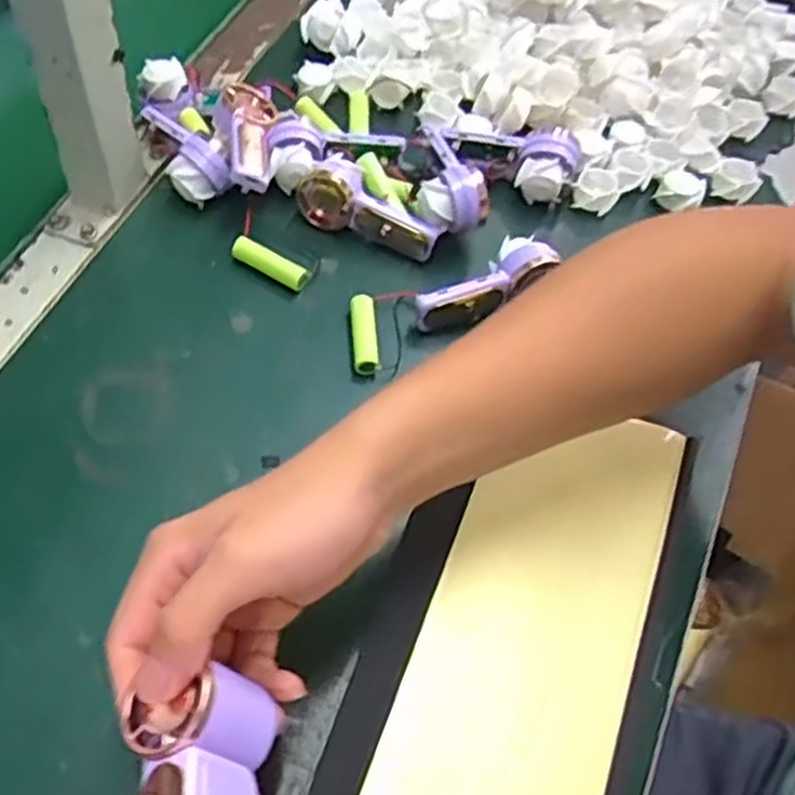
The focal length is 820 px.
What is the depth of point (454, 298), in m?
0.478
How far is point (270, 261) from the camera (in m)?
0.506
